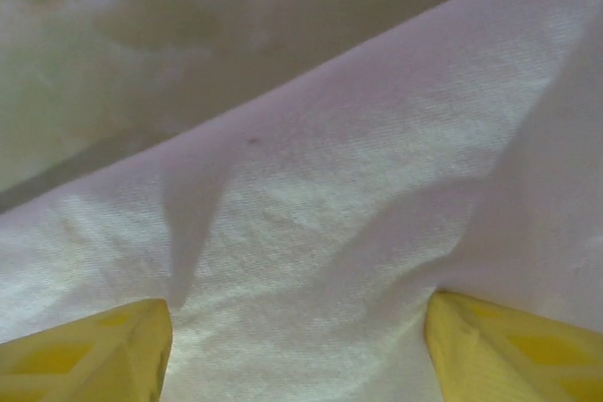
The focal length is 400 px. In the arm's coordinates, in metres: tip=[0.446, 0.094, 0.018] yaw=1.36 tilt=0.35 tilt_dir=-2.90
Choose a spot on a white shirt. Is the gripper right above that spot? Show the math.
White shirt: pixel (371, 210)
Spot straight below the gripper: (302, 304)
Error right in the picture: about 0.016 m
Error up in the picture: about 0.024 m
Picture right, in the arm's axes = (cos(yaw), sin(yaw)) = (cos(1.36), sin(1.36)) = (0.209, 0.978)
Picture up, in the arm's axes = (-sin(yaw), cos(yaw)) = (-0.978, 0.209)
Move = error right * picture right + error up * picture up = 0.016 * (0.209, 0.978) + 0.024 * (-0.978, 0.209) = (-0.020, 0.021) m
Goal = tip + move = (0.446, 0.094) + (-0.020, 0.021) = (0.426, 0.115) m
Distance to move = sqrt((-0.020)^2 + 0.021^2) = 0.029 m
Lined up (within 0.02 m)? 0.029 >= 0.02, so no
